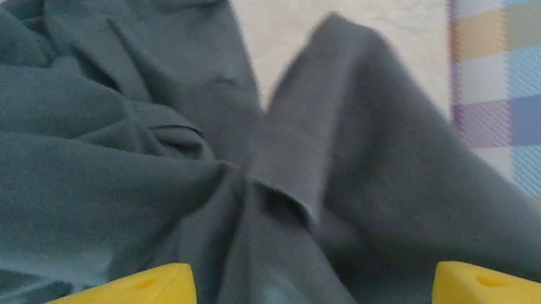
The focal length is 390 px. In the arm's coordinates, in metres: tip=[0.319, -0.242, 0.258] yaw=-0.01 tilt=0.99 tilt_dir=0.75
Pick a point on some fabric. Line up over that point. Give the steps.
Fabric: at (97, 68)
Where the gripper would land: (94, 242)
Error right in the image ≈ 0.010 m
Error up in the image ≈ 0.103 m
Image right, in the arm's axes = (cos(yaw), sin(yaw)) = (cos(-0.01), sin(-0.01)) = (1.000, -0.010)
Image up, in the arm's axes = (-sin(yaw), cos(yaw)) = (0.010, 1.000)
Move = error right × image right + error up × image up = 0.010 × (1.000, -0.010) + 0.103 × (0.010, 1.000) = (0.011, 0.103) m
Target = tip + move = (0.319, -0.242) + (0.011, 0.103) = (0.330, -0.139) m
Length of the move = √(0.011² + 0.103²) = 0.104 m
Lined up already (within 0.02 m)? 0.104 ≥ 0.02, so no
